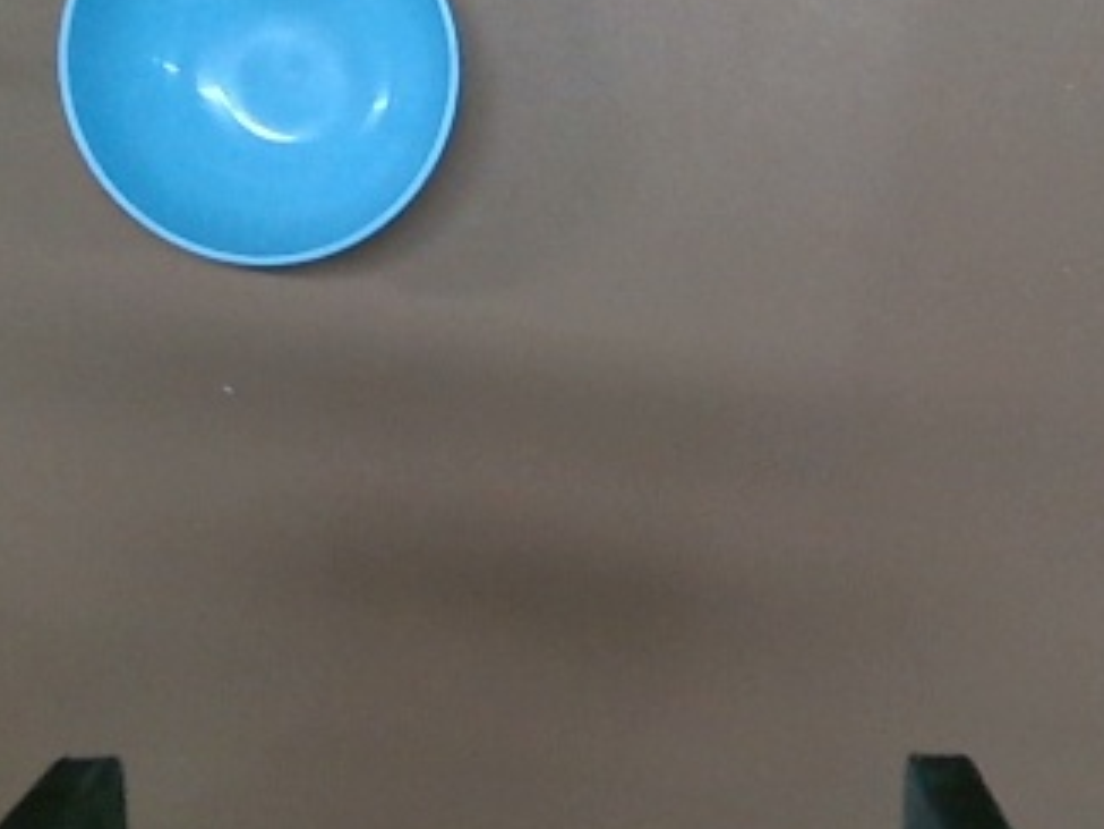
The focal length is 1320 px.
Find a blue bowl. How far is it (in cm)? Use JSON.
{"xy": [263, 66], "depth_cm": 48.1}
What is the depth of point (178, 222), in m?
0.46
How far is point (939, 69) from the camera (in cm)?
50.3
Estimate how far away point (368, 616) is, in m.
0.52
